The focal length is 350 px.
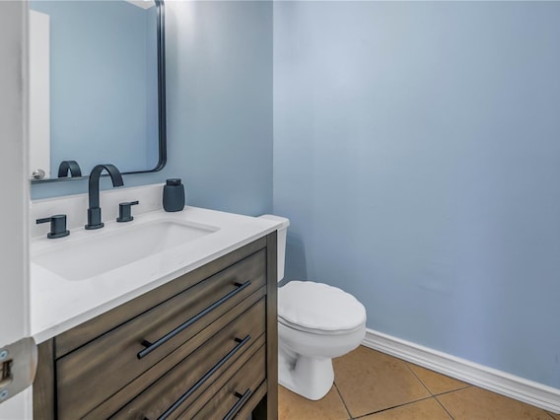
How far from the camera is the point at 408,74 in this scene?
1703 millimetres

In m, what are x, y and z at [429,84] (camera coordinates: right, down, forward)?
(0.72, -0.60, 1.66)

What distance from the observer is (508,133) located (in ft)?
4.92

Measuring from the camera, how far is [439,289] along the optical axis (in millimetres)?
1743

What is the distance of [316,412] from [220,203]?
42.2 inches

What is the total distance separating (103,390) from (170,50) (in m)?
1.30

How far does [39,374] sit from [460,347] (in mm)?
1775

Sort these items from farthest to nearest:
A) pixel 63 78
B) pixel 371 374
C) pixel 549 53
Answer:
1. pixel 371 374
2. pixel 549 53
3. pixel 63 78

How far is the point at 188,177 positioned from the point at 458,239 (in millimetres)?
1316

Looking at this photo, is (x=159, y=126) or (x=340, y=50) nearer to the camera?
(x=159, y=126)

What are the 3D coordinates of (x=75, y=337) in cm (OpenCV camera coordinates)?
(-37, 23, 63)

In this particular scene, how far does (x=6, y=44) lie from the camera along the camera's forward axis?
31cm

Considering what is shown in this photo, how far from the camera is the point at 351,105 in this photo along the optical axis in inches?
74.0

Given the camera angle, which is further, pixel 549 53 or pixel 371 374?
pixel 371 374

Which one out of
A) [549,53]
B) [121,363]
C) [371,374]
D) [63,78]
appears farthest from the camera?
[371,374]

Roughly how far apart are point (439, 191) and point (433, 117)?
1.17 ft

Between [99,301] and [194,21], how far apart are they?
1372 millimetres

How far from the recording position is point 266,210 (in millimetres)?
2181

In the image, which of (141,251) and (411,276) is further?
(411,276)

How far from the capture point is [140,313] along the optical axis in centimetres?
75

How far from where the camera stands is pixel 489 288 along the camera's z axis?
1612 millimetres

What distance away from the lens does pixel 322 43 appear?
194 centimetres

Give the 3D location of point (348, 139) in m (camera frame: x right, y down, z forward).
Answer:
(0.38, -0.39, 1.91)
